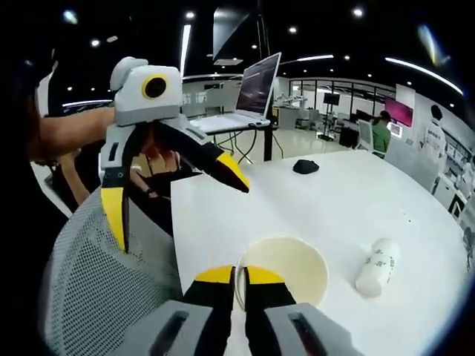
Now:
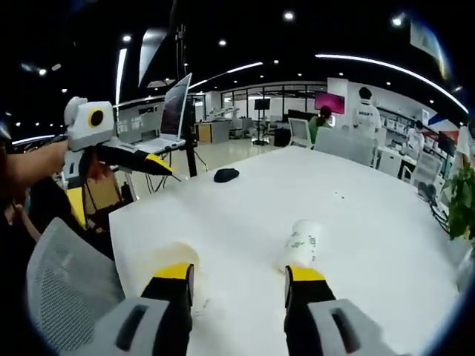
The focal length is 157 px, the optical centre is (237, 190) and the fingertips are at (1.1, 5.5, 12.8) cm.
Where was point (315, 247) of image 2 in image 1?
[392, 270]
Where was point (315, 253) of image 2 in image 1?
[390, 275]
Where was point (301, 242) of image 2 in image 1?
[384, 262]
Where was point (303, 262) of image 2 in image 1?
[381, 282]
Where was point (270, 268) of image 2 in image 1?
[347, 283]
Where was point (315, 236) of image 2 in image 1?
[395, 258]
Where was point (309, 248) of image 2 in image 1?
[388, 270]
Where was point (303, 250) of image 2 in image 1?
[383, 270]
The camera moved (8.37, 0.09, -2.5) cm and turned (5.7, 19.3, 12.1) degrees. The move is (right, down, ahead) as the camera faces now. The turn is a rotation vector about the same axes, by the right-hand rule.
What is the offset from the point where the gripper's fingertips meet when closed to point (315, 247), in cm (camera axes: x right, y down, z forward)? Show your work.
In image 1: (392, 270)
Lens distortion: too large to triangulate
Depth ≈ 21.2 cm
Right of the camera ≈ 12.1 cm
Down from the camera ≈ 8.9 cm
From the fingertips = (right, down, depth) - fingertips = (12.1, 8.9, 21.2) - (1.1, 5.5, 12.8) = (11.0, 3.4, 8.4) cm
If I closed now, would that point be between the fingertips? no
